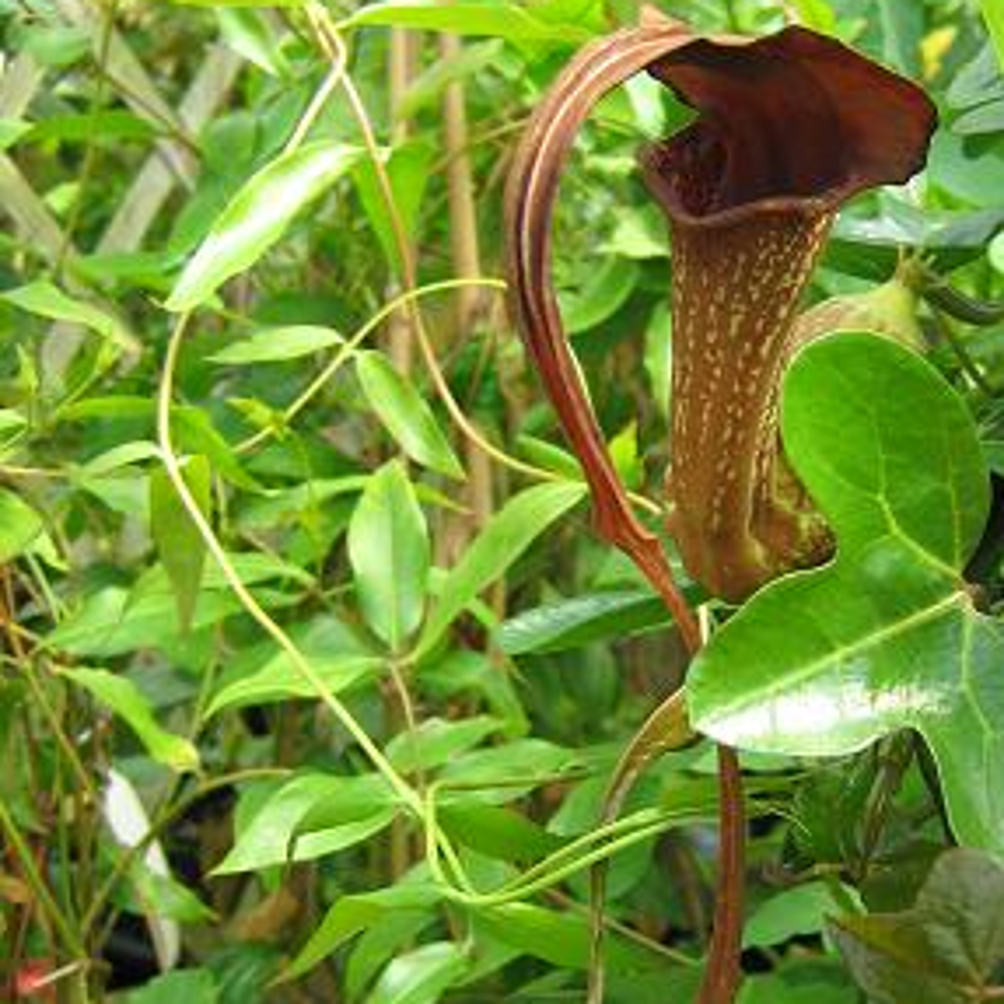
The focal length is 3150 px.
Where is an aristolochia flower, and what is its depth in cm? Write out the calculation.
Location: (757, 271)
Endpoints: (715, 592), (799, 26)
Size in pixels = √((799 − 715)² + (592 − 26)²) = 572 px
Actual size ≈ 8.3 cm
Distance from the camera = focal length × actual size ÷ size in pixels = 3150 × 8.3 ÷ 572 = 45.7 cm
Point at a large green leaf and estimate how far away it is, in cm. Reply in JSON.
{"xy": [900, 620], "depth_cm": 45.0}
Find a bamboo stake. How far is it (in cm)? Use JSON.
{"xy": [456, 180], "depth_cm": 74.1}
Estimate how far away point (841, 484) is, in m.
0.449
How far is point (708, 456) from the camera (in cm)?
46.3
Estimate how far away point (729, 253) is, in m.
0.456
